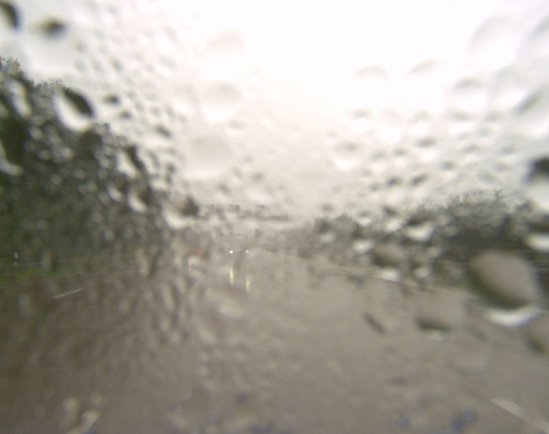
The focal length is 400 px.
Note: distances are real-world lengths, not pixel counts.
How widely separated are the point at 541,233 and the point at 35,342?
50.5 metres

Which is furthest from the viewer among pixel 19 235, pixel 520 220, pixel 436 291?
pixel 520 220

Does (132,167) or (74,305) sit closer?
(74,305)

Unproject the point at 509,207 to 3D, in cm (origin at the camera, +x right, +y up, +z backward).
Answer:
(2694, 88, -5112)

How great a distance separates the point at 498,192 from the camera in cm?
5321

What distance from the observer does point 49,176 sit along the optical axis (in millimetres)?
46007

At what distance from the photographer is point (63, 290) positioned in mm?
14454

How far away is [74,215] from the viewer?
34.8 metres

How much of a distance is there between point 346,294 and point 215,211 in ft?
180

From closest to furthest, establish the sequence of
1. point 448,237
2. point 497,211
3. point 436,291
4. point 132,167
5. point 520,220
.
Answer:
point 436,291, point 520,220, point 497,211, point 448,237, point 132,167

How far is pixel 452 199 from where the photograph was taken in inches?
2375

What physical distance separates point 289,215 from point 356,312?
5678 cm

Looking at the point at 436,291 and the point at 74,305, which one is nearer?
the point at 74,305

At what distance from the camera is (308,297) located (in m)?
12.7

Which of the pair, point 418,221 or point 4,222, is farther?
point 418,221

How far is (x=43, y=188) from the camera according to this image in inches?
1620

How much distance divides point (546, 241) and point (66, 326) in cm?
5068

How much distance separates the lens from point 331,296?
41.6 ft

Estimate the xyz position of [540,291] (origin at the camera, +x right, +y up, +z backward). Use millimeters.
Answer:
(6512, -1900, -10800)

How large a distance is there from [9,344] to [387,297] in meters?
9.88

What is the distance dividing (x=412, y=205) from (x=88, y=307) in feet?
220

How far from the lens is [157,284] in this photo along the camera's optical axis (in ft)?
52.7

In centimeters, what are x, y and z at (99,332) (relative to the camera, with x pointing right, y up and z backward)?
(-348, -227, -741)
